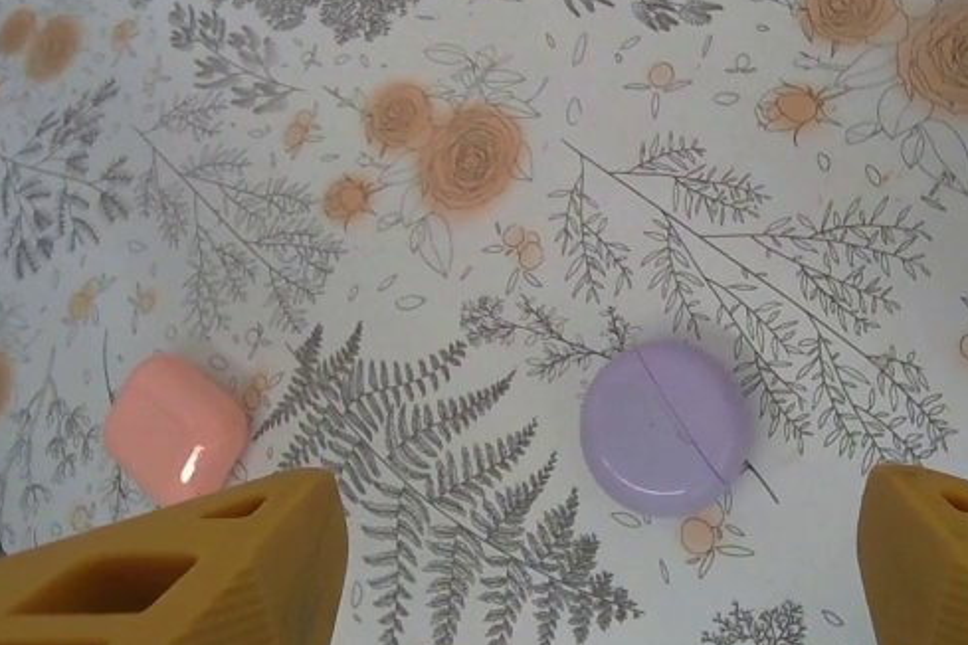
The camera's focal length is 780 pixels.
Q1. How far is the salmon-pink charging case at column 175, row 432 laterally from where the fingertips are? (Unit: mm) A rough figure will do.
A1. Left 156 millimeters

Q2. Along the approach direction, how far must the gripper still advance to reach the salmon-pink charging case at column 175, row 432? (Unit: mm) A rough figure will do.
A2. 152 millimeters

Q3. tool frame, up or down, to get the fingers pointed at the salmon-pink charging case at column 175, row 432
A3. Down

